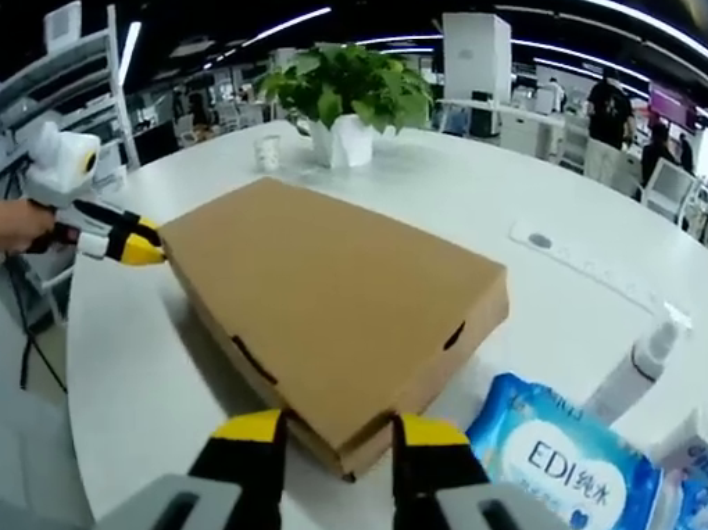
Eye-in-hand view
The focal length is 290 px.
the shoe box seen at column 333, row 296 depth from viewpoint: 6.0 in.
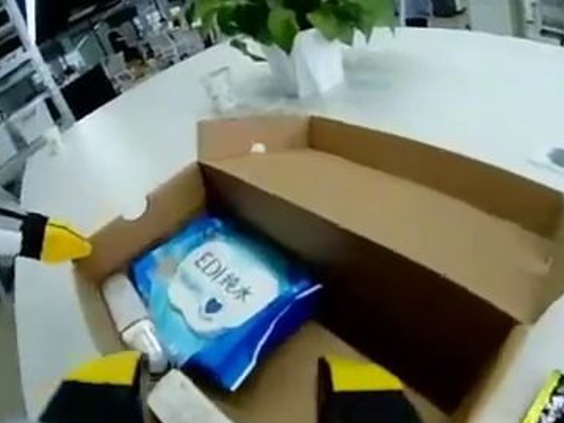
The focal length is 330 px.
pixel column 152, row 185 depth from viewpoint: 19.4 in.
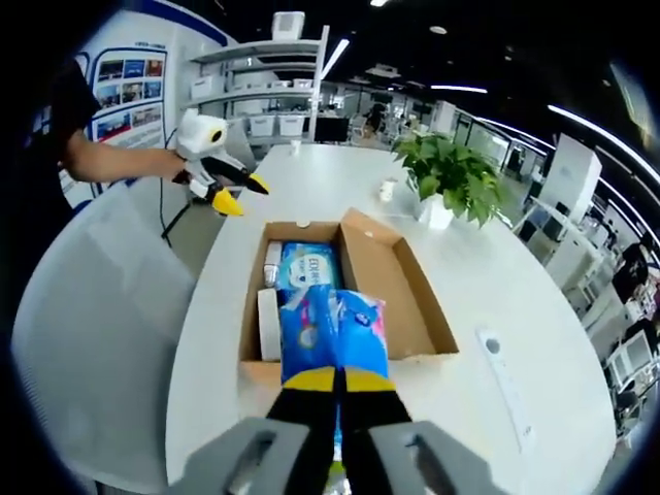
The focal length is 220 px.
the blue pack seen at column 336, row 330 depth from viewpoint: 5.0 in.
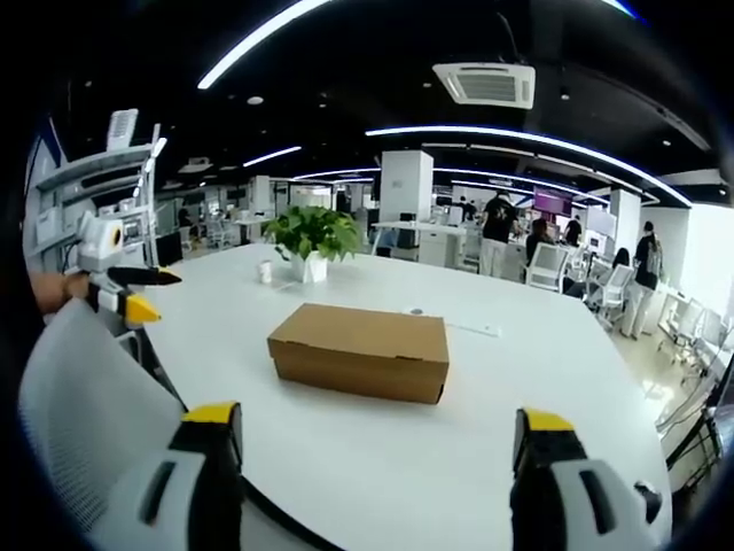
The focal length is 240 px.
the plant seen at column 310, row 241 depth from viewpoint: 31.1 in.
